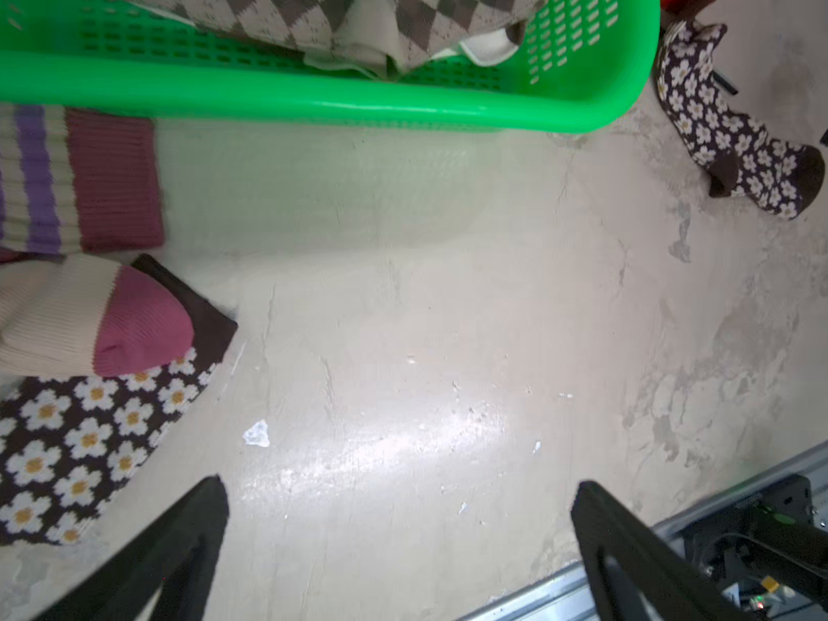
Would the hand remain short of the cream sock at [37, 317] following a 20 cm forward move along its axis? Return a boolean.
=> false
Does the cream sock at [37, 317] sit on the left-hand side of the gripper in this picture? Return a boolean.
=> true
